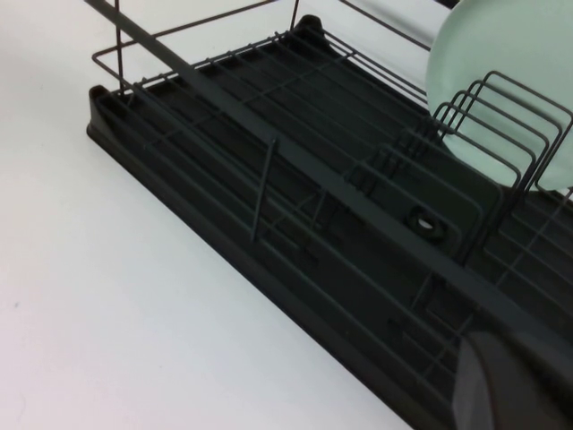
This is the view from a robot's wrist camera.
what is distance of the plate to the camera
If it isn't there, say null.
48.3 centimetres

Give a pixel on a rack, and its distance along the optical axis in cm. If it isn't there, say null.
<223, 205>, 38.8 centimetres

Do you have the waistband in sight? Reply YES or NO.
NO

